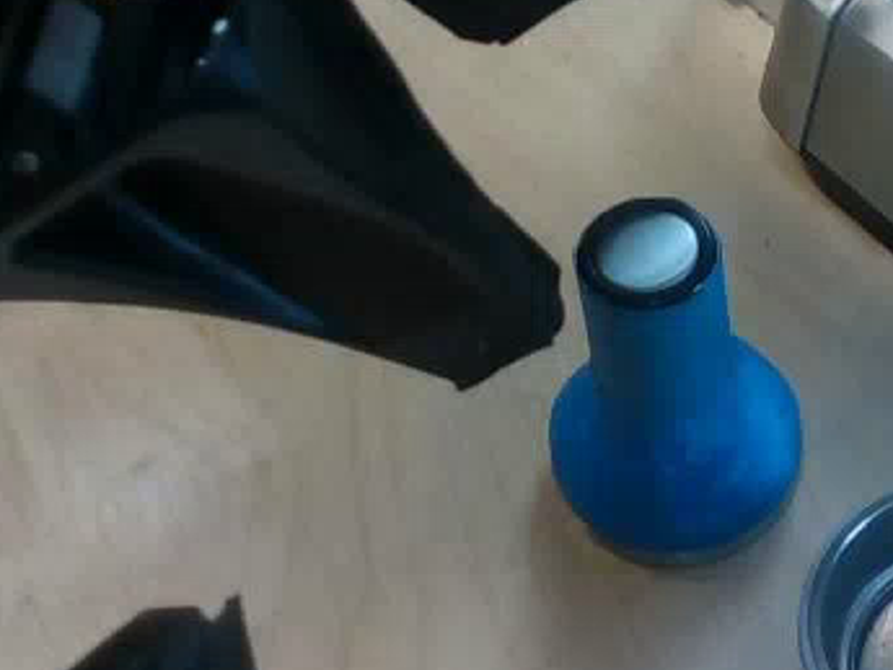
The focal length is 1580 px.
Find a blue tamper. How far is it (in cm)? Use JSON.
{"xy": [674, 425], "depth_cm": 29.1}
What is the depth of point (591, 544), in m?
0.32
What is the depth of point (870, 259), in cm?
35.1
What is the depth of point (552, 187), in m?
0.37
